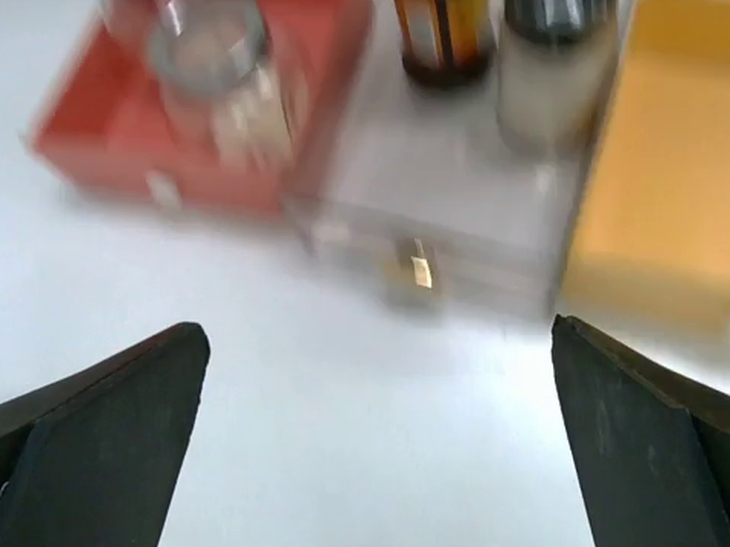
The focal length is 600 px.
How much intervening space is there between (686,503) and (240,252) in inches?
13.77

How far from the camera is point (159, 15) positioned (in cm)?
34.5

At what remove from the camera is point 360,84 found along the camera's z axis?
0.435m

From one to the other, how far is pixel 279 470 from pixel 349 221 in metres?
0.145

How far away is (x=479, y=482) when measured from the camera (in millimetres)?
319

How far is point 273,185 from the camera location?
34.2 cm

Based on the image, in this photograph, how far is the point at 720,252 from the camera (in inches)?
13.30

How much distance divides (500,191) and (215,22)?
19.8 cm

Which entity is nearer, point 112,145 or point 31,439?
point 31,439

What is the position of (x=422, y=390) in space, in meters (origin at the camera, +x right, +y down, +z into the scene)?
(0.033, 0.067, 0.344)

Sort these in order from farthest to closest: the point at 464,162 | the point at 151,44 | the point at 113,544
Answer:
1. the point at 464,162
2. the point at 151,44
3. the point at 113,544

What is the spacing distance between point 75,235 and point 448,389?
282mm

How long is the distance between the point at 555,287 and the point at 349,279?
12.4cm

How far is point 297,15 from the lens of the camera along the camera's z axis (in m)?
0.468

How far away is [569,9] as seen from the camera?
28.7 centimetres

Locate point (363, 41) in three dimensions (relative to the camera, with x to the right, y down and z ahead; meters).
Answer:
(-0.001, -0.173, 0.444)

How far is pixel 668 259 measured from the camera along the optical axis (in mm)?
342

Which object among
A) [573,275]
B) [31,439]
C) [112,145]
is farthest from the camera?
[112,145]

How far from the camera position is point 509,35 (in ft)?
1.006

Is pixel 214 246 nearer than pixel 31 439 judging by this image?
No

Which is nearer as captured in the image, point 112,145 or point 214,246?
point 214,246

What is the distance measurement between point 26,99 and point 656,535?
0.543 metres

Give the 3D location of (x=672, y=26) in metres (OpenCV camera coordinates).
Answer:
(0.197, -0.158, 0.367)
